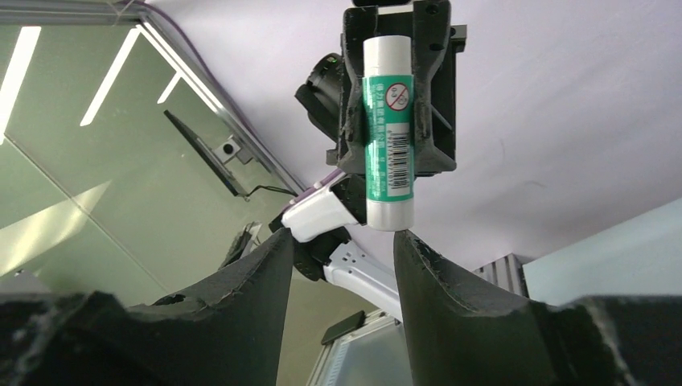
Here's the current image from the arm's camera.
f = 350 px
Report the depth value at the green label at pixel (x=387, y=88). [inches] 4.9 inches.
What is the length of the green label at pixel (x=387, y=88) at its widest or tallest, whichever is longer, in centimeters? 4.6 centimeters.
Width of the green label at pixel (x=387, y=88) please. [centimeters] 1.6 centimeters.
